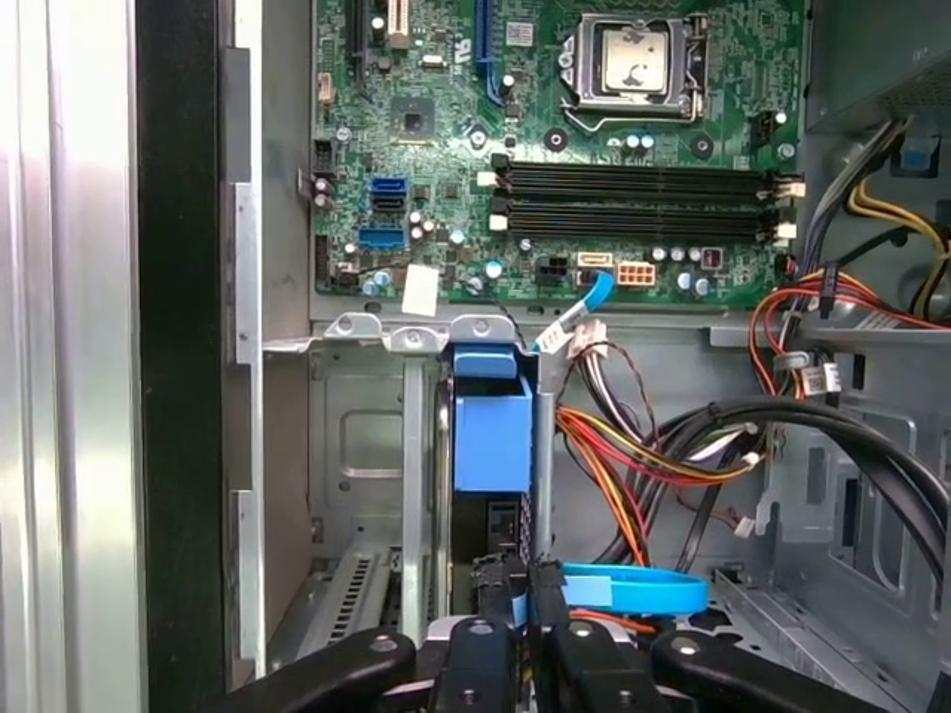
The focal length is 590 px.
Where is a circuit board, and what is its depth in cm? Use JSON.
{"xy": [440, 92], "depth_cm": 29.5}
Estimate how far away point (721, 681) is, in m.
0.097
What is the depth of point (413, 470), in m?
0.166
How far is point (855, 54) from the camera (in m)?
0.278
